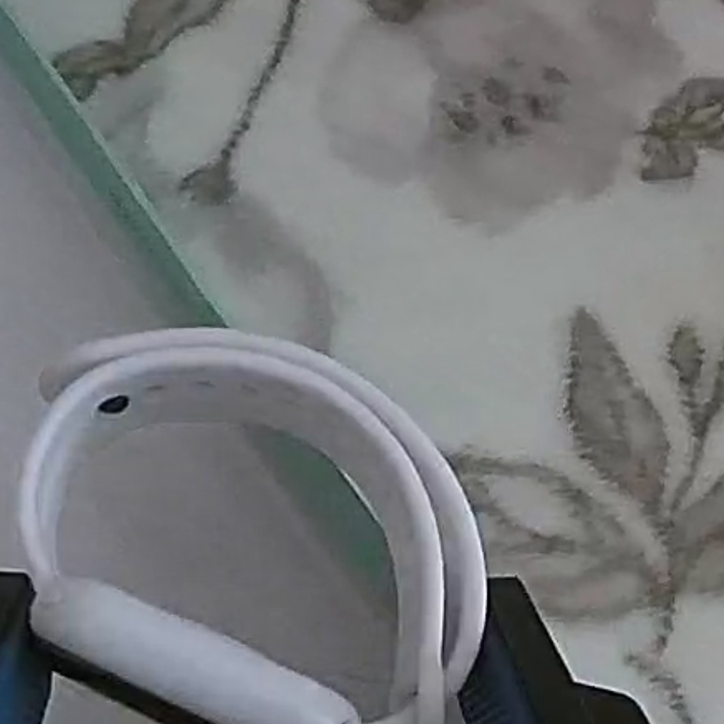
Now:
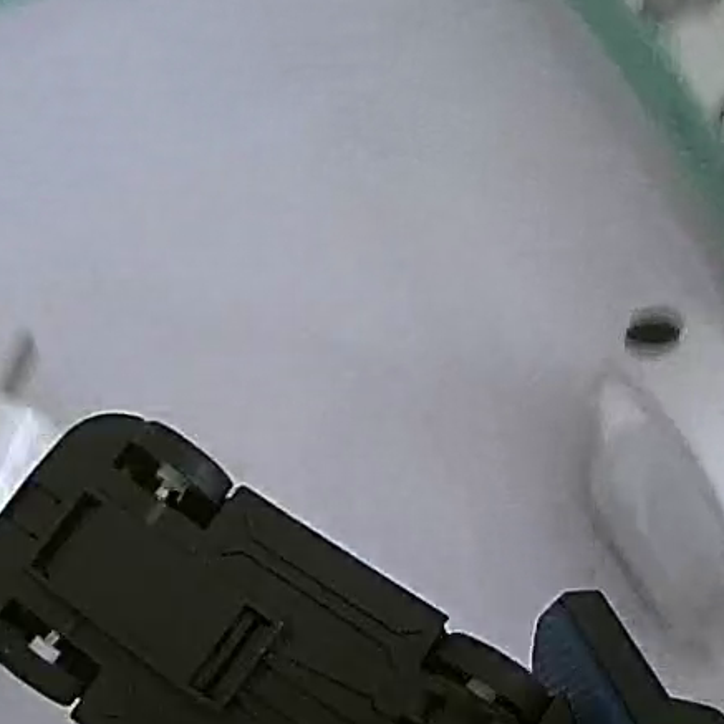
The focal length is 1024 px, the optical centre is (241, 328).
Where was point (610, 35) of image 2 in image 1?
[36, 90]
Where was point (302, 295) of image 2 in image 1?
out of view
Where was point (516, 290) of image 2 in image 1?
out of view
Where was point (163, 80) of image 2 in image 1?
out of view
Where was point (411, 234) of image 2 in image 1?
out of view
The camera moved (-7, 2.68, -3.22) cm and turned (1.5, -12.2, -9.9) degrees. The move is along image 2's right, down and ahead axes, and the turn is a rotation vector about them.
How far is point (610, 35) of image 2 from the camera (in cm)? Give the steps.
Match in image 1: (36, 90)
Lens distortion: too large to triangulate
Depth by eye ≈ 20.4 cm
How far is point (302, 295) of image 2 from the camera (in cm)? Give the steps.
Match in image 1: out of view, so can't triangulate
Depth by eye ≈ 21.1 cm
